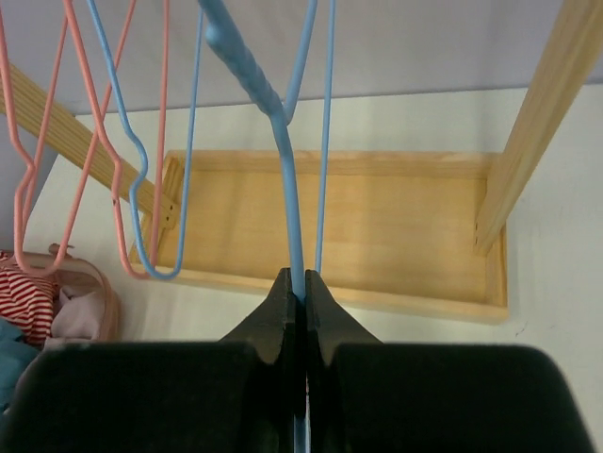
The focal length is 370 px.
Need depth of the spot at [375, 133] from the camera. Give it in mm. Close to 655 millimeters.
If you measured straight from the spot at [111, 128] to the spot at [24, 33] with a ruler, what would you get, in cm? approx 22.1 centimeters
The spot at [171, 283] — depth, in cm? It's roughly 63.1 centimeters from the lens.
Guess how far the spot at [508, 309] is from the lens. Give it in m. Close to 0.443 meters.
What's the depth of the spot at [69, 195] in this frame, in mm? I'd estimate 777 millimeters.
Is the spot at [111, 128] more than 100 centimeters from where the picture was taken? No.
